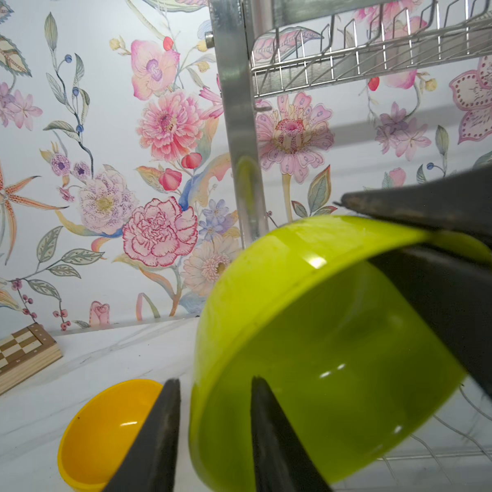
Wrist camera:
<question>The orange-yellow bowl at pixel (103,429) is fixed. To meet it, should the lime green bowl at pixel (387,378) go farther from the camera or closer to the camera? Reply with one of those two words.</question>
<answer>Farther</answer>
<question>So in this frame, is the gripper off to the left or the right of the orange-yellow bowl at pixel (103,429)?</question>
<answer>Right</answer>
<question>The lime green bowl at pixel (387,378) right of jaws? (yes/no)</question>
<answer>Yes</answer>
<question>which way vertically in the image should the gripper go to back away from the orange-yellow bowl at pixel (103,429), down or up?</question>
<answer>Up</answer>
